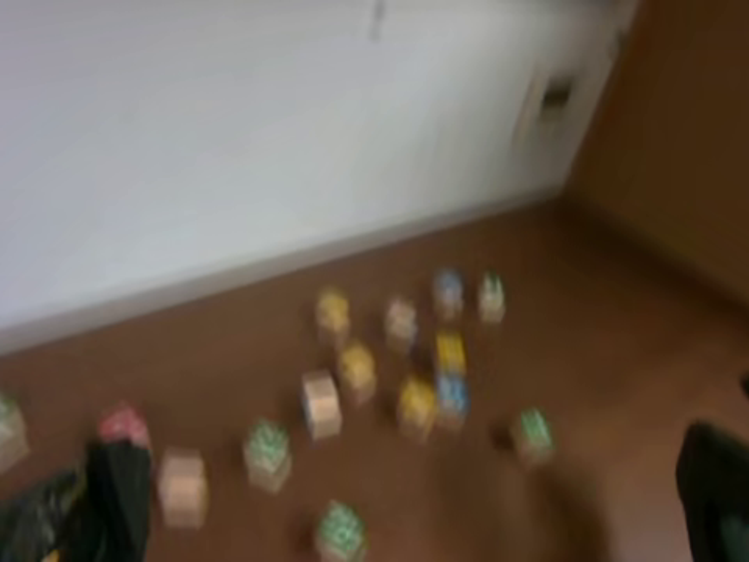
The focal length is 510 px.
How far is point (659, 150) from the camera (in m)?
0.958
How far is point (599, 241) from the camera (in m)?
0.960
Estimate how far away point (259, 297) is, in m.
0.661
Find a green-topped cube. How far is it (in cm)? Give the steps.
Position in the image: (342, 529)
Opposite edges: (317, 531), (362, 531)
Size in pixels = 362 - 317 = 45 px
Real size ≈ 4.1 cm
Depth = focal length · real size / size in pixels = 510 · 4.1 / 45 = 46.5 cm
